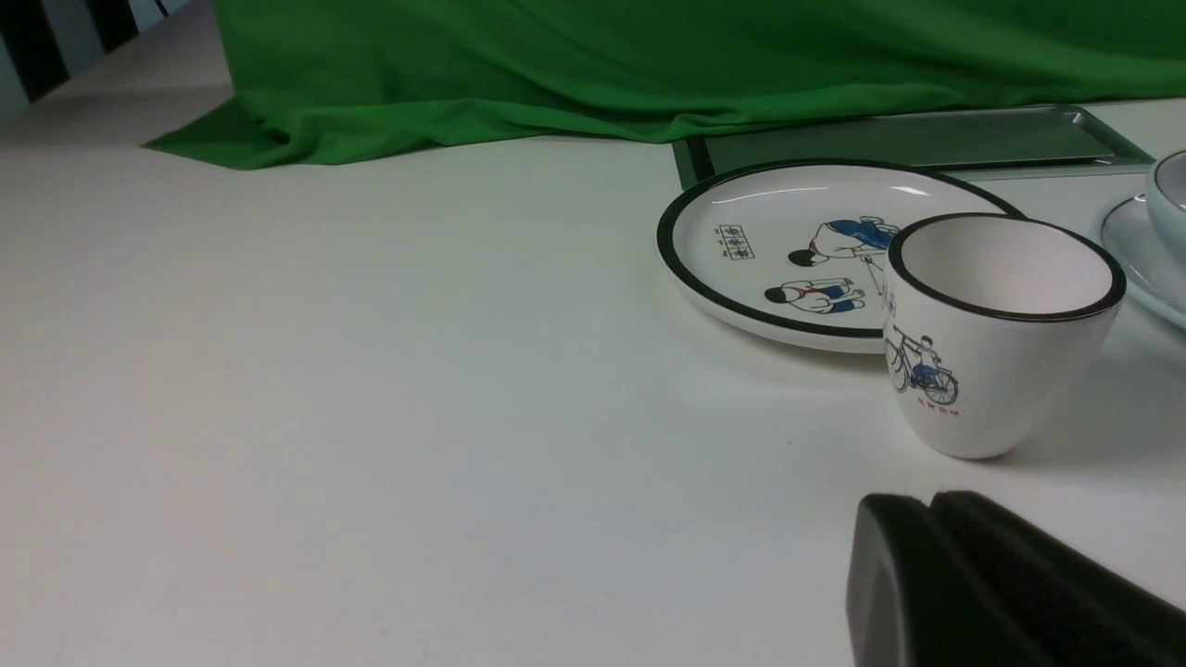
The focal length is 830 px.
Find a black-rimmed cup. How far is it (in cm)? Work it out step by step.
Position in the image: (1003, 285)
Endpoints: (995, 456), (1010, 216)
Size in pixels = √((1010 − 995)² + (456 − 216)²) = 240 px
Physical size ≈ 9.2 cm
Depth = focal length × physical size ÷ size in pixels = 830 × 9.2 ÷ 240 = 31.8 cm
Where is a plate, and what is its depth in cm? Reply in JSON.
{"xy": [775, 234], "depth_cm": 46.9}
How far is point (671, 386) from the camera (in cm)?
37.1
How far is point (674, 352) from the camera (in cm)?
39.2
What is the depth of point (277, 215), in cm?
53.8
